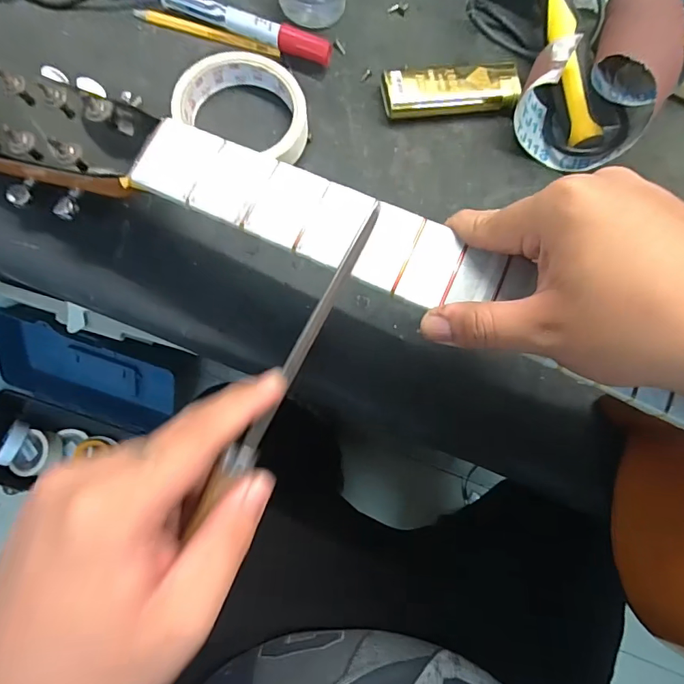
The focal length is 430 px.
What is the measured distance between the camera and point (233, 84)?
360mm

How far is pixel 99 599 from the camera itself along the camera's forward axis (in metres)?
0.151

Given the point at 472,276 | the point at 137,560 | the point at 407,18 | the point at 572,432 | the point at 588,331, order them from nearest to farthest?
the point at 137,560
the point at 588,331
the point at 472,276
the point at 572,432
the point at 407,18

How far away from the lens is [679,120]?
36.6 centimetres

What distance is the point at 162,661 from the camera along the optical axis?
0.152m

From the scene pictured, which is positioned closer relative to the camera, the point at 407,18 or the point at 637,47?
the point at 637,47

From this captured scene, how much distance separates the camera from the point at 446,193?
34.7cm

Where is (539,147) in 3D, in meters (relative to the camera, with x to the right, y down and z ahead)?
(0.163, -0.157, 0.354)

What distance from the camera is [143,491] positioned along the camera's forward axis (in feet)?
0.511

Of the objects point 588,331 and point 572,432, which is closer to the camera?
point 588,331

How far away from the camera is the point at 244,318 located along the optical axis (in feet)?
1.032

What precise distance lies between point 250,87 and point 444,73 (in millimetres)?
152

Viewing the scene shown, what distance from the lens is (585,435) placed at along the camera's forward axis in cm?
29.7

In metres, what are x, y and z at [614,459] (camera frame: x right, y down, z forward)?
(0.193, 0.084, 0.279)

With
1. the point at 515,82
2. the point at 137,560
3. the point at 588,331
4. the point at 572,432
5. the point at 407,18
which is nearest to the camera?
the point at 137,560

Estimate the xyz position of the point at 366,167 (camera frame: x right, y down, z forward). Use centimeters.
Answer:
(2.1, -13.3, 34.7)

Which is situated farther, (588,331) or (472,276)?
(472,276)

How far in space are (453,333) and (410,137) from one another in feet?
0.706

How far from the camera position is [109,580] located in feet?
0.492

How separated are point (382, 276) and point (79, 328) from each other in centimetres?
76.7

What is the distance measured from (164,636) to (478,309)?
0.613 feet

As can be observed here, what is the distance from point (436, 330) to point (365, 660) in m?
0.276

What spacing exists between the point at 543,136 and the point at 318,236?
0.789 ft
